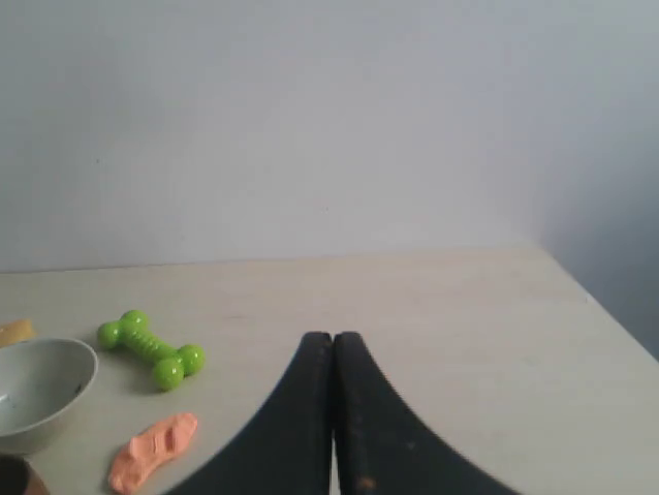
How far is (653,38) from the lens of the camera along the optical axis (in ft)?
2.099

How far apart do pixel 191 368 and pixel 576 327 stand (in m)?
0.448

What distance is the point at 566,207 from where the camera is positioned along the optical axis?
75.8 cm

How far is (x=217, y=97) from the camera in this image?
0.633 metres

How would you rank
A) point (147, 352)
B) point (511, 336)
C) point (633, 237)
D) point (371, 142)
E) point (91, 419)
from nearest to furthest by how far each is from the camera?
point (91, 419) → point (147, 352) → point (511, 336) → point (371, 142) → point (633, 237)

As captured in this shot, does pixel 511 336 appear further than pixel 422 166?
No

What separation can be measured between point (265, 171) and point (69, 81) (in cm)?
25.8

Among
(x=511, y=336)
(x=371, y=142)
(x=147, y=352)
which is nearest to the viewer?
(x=147, y=352)

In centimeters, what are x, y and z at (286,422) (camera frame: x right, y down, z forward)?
(-0.7, 2.7, 7.9)

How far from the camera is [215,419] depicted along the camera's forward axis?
0.500 meters

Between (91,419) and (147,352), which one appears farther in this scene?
(147,352)

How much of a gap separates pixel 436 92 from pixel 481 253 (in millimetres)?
258

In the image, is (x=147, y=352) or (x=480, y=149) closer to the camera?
(x=147, y=352)

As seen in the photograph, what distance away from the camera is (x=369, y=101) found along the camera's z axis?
65.1 centimetres

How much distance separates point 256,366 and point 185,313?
0.140 meters

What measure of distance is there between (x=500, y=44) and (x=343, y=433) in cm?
65.1

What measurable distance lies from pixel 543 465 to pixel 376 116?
43.5cm

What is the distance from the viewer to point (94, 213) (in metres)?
0.701

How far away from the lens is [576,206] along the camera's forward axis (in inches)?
29.86

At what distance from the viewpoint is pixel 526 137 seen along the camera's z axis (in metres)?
0.696

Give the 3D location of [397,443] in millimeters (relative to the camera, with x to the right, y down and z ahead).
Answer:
(9, 27, 72)

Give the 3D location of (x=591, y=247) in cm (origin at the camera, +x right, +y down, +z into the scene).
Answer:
(40.7, 0.0, 80.0)

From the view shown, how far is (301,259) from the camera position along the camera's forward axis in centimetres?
76.2
